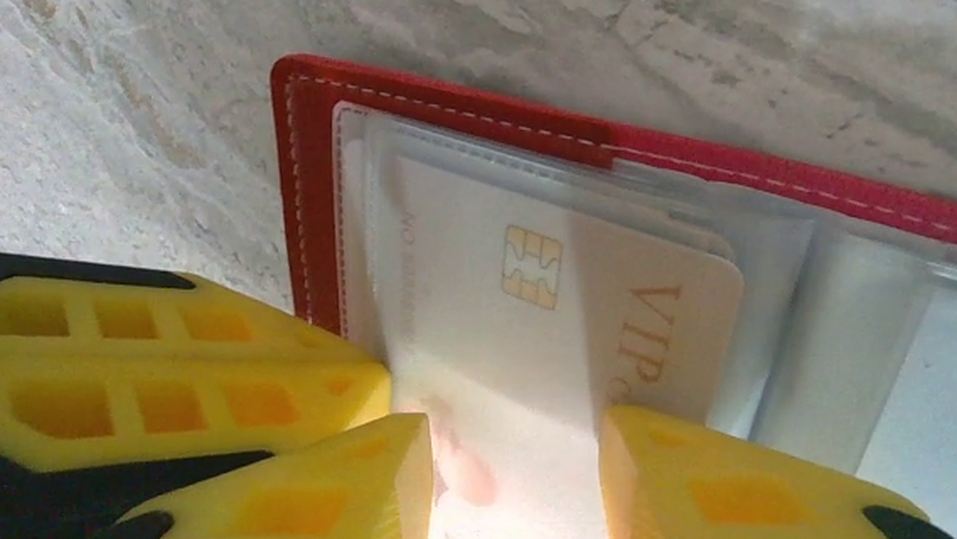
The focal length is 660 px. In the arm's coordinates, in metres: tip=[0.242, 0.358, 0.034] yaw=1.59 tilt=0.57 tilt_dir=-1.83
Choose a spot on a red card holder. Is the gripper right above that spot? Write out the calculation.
Red card holder: at (310, 85)
Going straight down, the gripper lands at: (548, 405)
Offset right in the picture ≈ -0.045 m
Offset up in the picture ≈ 0.046 m
Picture right, in the arm's axes = (cos(yaw), sin(yaw)) = (cos(1.59), sin(1.59)) = (-0.019, 1.000)
Picture up, in the arm's axes = (-sin(yaw), cos(yaw)) = (-1.000, -0.019)
Move = offset right * picture right + offset up * picture up = -0.045 * (-0.019, 1.000) + 0.046 * (-1.000, -0.019) = (-0.045, -0.046) m
Target = tip + move = (0.242, 0.358) + (-0.045, -0.046) = (0.197, 0.312) m
Distance to move = sqrt((-0.045)^2 + (-0.046)^2) = 0.064 m
Lined up (within 0.02 m)? 0.064 >= 0.02, so no
